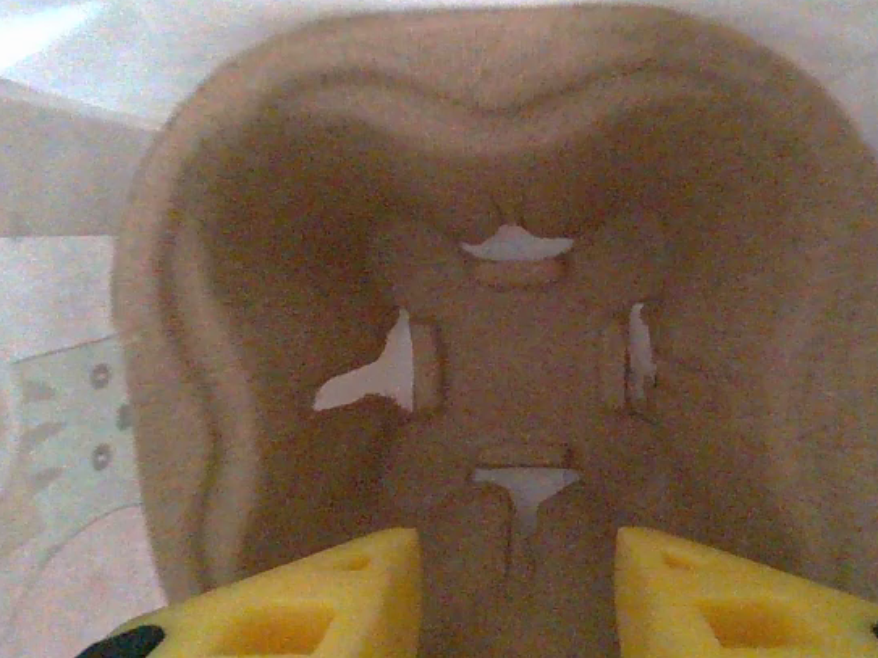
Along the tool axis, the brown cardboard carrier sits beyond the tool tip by 32 mm.
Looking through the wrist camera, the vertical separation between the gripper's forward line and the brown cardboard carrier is 45 mm up.
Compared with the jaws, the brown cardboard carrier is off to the left.
